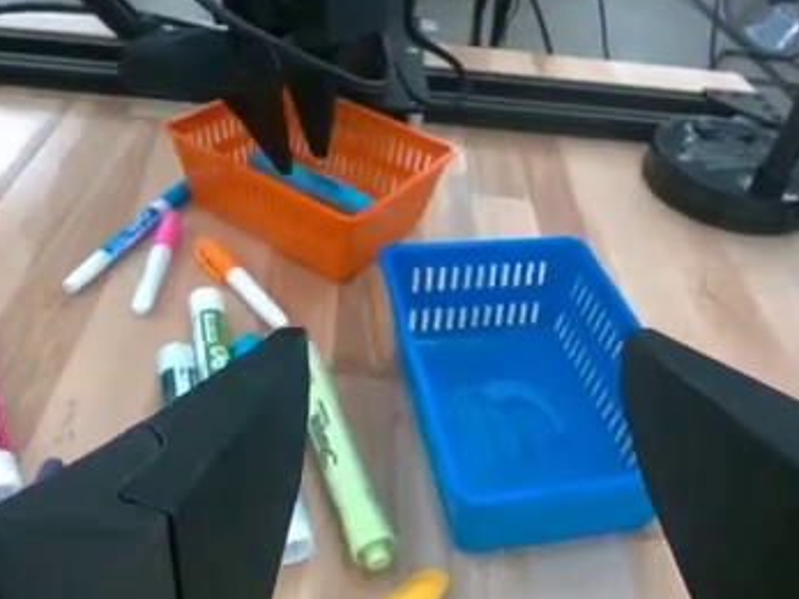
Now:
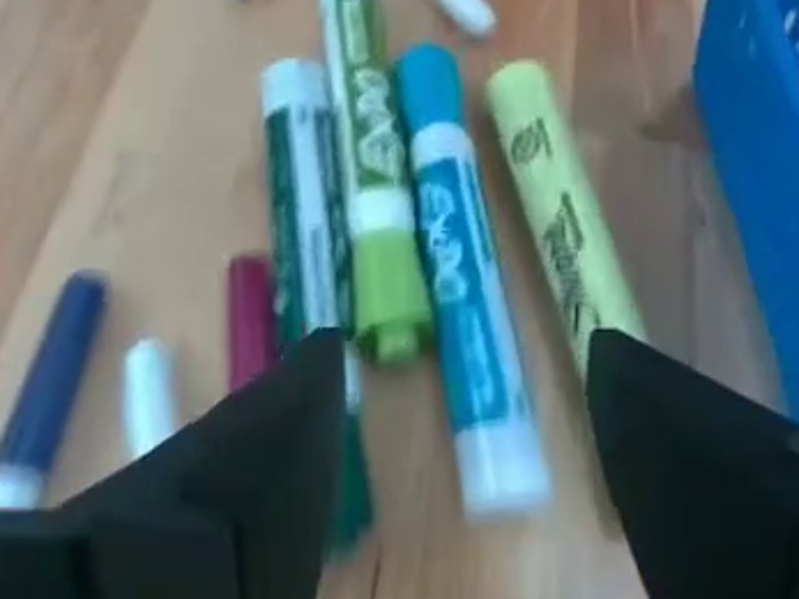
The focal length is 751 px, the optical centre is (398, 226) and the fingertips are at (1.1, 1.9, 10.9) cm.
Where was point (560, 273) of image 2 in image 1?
[317, 437]
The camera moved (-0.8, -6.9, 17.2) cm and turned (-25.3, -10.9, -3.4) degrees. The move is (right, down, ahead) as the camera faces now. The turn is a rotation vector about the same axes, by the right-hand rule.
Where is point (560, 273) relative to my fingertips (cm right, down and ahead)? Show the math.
Match in image 1: (317, 437)
Lens distortion: small
With the camera's turn undone = (317, 437) rotated by (25.3, 10.9, 3.4) degrees = (461, 97)
Disparity in y = 97 − 273 = -176 px
Pixels from centre = 97 − 226 = -129 px
Depth = (focal length × move down − pixels from centre × move ahead) / disparity = (751 × (-6.9) − (-129) × 17.2) / (-176) = (-5181.9 − (-2218.8)) / (-176) = -2963.1 / (-176) = 16.8 cm
Right of the camera = (x − centre x) × depth / focal length = (560 − 398) × 16.8 / 751 = 3.6 cm
Down from the camera = (y − centre y) × depth / focal length = (273 − 226) × 16.8 / 751 = 1.1 cm
Offset = (right, down, depth) − fingertips = (3.6, 1.1, 16.8) − (1.1, 1.9, 10.9) = (2.5, -0.8, 5.9) cm
Is that point where the fingertips would close? no
